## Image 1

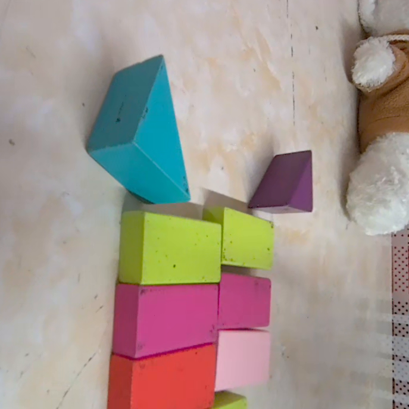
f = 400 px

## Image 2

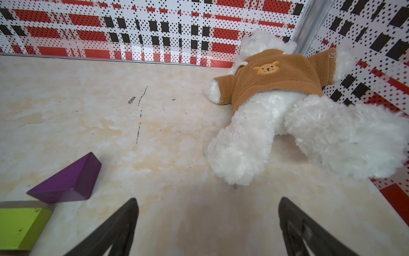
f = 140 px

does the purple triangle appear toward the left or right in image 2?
Left.

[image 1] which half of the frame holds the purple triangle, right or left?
Right.

